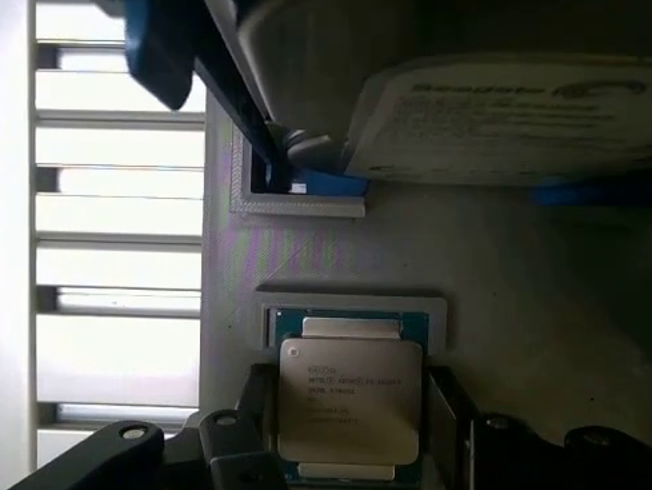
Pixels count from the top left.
the point at (95, 154) distance to camera: 16.9 cm
direct distance the point at (131, 357)–the cpu at (350, 398): 7.7 cm
the cpu at (350, 398) depth estimate: 14.9 cm
depth reading for the point at (46, 166): 17.0 cm
Euclidean the point at (19, 206)–the point at (200, 147): 6.4 cm
the point at (131, 357) distance from lens: 17.4 cm
Euclidean distance the point at (310, 391) to the point at (95, 154): 10.3 cm
